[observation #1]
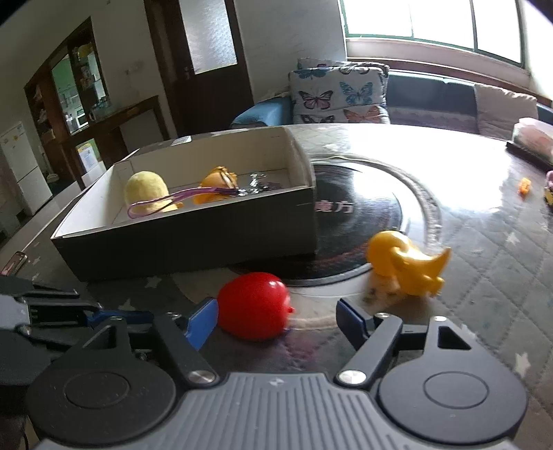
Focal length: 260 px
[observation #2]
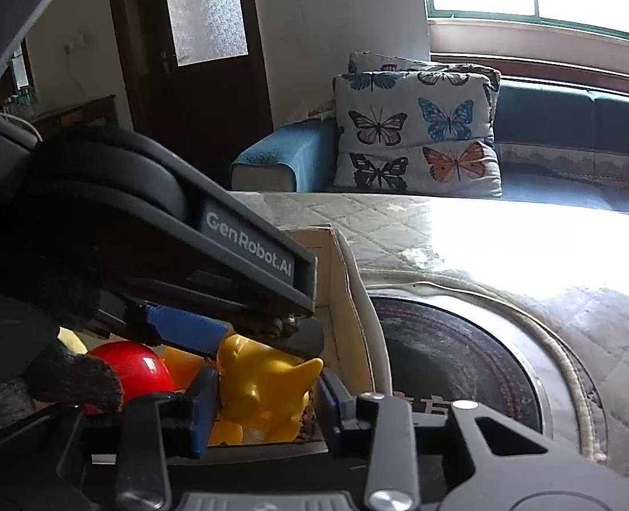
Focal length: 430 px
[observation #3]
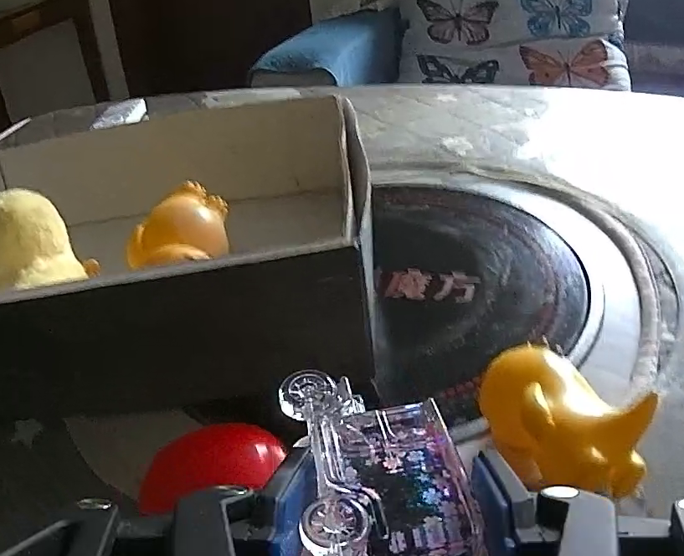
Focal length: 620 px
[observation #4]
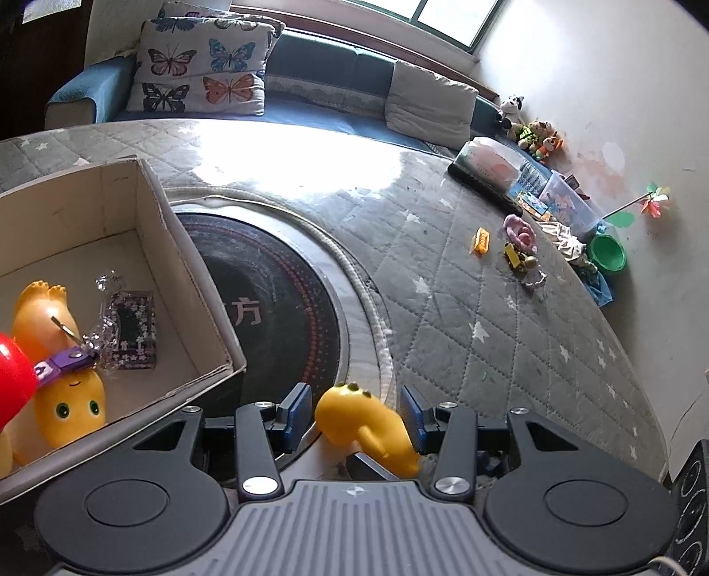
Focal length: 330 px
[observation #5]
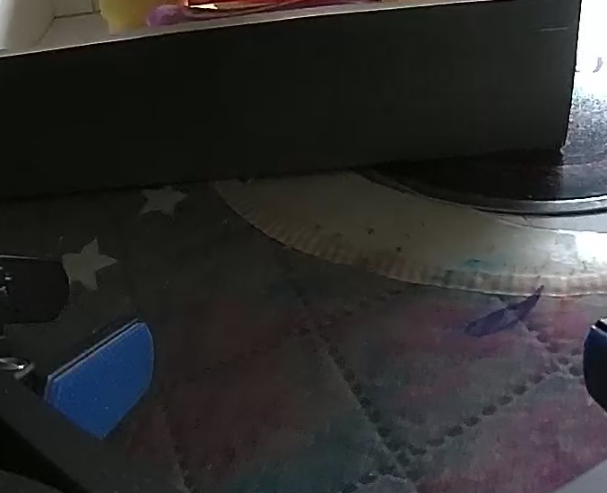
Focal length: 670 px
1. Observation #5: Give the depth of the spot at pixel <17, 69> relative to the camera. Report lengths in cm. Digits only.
22.4
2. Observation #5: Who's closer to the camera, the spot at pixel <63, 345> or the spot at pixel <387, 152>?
spot at pixel <63, 345>
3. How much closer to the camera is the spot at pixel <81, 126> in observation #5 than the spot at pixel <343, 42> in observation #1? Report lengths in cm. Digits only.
118.8
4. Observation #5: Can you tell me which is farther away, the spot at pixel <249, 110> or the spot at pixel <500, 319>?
spot at pixel <249, 110>
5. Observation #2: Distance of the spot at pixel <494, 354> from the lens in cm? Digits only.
27.5
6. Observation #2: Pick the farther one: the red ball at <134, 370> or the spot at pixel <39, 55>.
spot at pixel <39, 55>
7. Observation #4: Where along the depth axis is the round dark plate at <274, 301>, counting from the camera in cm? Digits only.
24.6
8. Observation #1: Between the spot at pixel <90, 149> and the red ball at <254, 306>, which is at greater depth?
spot at pixel <90, 149>
